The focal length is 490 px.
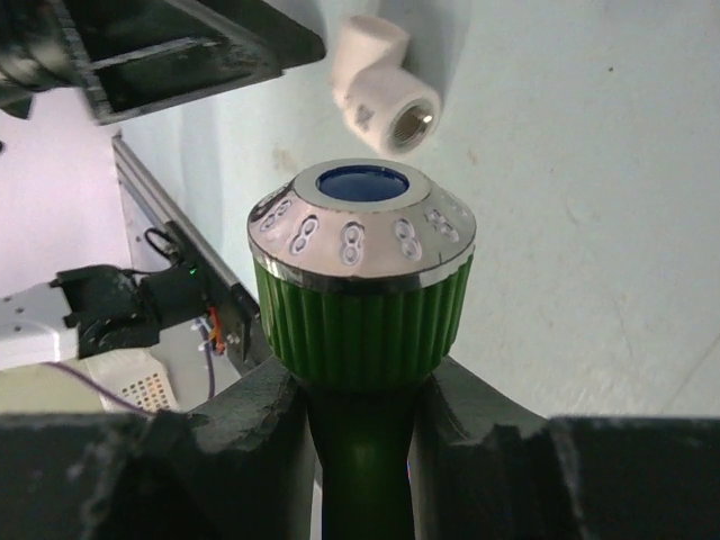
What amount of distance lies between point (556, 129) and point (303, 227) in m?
0.154

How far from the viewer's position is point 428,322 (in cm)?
7.3

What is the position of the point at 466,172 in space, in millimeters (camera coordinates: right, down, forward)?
(51, -46, 230)

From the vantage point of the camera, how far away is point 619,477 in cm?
3.1

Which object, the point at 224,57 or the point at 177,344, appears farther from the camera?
the point at 177,344

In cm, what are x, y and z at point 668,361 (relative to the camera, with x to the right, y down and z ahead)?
(11.8, 3.5, 18.2)

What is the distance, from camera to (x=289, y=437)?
84mm

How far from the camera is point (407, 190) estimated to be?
77 millimetres

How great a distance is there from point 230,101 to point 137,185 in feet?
1.164

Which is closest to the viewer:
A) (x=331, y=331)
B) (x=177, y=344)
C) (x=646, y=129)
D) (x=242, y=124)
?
(x=331, y=331)

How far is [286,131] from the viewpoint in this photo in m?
0.342

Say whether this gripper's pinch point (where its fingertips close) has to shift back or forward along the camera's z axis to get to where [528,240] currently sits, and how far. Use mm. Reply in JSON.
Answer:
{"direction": "forward", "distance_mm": 66}

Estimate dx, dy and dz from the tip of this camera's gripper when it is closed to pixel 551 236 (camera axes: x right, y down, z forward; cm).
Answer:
(8.1, -3.2, 5.6)

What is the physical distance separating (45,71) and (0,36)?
0.074 ft

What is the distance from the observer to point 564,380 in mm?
222

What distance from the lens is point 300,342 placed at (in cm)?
7.6

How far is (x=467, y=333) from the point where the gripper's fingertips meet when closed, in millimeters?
128

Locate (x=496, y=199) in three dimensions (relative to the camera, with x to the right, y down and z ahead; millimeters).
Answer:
(63, -32, 221)

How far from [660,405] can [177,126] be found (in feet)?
1.582

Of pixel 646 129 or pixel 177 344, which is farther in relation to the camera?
pixel 177 344

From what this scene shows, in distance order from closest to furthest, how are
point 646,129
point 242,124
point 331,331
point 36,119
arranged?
point 331,331 < point 646,129 < point 242,124 < point 36,119

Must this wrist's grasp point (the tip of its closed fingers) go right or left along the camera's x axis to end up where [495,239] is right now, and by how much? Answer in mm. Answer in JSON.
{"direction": "right", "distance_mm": 64}

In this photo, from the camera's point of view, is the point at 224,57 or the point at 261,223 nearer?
the point at 261,223

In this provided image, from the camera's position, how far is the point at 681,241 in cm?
16.7

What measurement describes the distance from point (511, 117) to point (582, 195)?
0.044 metres

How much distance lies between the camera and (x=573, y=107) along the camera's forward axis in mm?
182

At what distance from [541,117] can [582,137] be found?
0.019m
